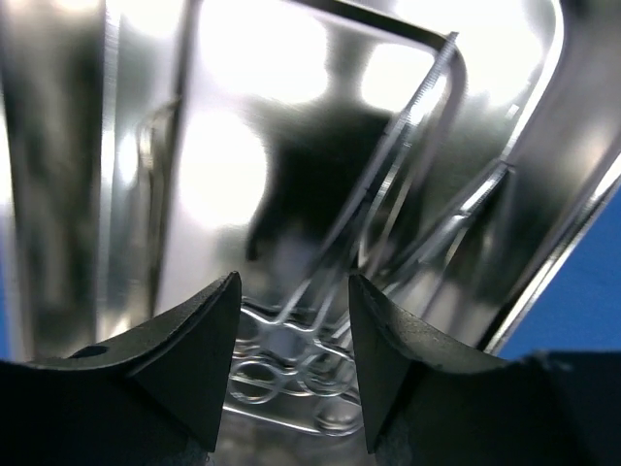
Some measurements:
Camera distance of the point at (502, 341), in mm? 114 millimetres
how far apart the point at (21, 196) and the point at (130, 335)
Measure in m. 0.079 metres
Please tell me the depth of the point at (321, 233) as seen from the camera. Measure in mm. 153 millimetres
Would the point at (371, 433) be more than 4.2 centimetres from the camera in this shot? yes
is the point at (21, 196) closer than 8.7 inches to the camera yes
